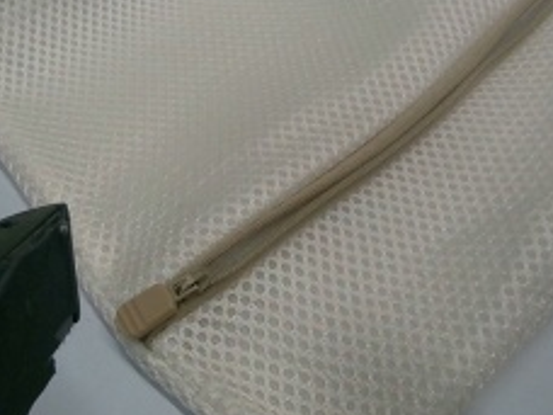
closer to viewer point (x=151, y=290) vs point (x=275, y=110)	point (x=151, y=290)
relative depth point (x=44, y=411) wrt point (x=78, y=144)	-4.4 cm
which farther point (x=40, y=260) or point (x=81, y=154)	point (x=81, y=154)
